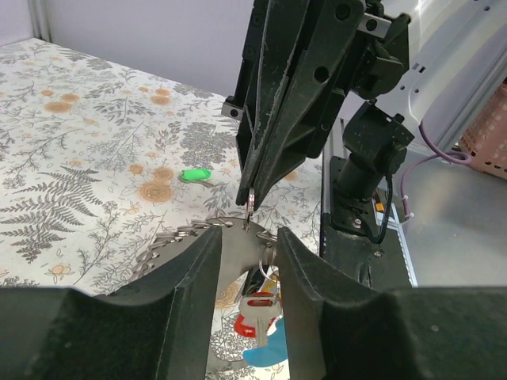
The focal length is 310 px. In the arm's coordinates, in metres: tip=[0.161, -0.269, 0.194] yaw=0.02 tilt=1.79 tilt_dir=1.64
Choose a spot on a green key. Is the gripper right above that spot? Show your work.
Green key: pixel (192, 174)
Spot straight below the gripper: below the image
Offset right in the image ≈ -0.050 m
Offset up in the image ≈ 0.275 m
Image right, in the arm's axes = (cos(yaw), sin(yaw)) = (cos(0.02), sin(0.02)) = (1.000, 0.020)
Image up, in the arm's axes = (-sin(yaw), cos(yaw)) = (-0.020, 1.000)
Move = offset right * image right + offset up * image up = -0.050 * (1.000, 0.020) + 0.275 * (-0.020, 1.000) = (-0.056, 0.274) m
New position = tip + move = (0.161, -0.269) + (-0.056, 0.274) = (0.105, 0.005) m
Length of the move = sqrt((-0.056)^2 + 0.274^2) = 0.280 m
Lined up (within 0.02 m)? 0.280 >= 0.02, so no
